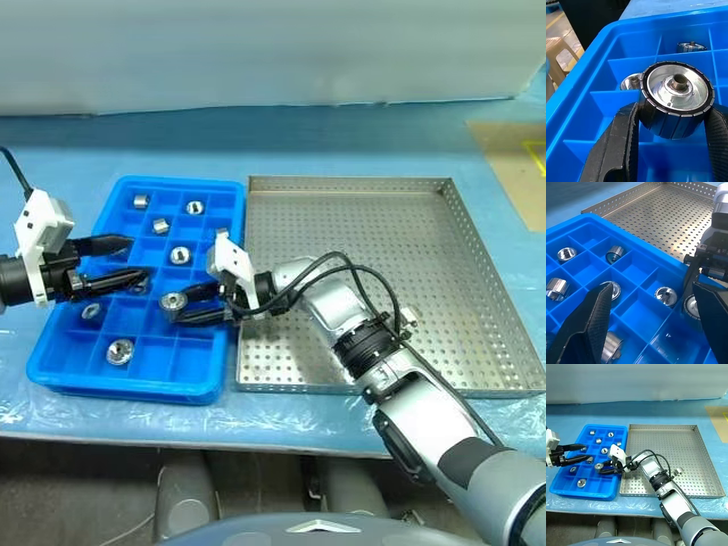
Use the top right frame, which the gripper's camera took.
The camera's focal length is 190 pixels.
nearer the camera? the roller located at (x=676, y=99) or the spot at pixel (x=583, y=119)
the roller located at (x=676, y=99)
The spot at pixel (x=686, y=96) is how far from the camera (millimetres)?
approximately 86 mm
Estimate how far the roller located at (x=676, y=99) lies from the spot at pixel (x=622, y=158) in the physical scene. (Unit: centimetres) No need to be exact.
approximately 4 cm
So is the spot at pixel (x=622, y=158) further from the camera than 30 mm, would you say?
yep
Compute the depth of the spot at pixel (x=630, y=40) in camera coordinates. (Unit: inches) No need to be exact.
approximately 8 in
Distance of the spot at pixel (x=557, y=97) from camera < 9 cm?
nope
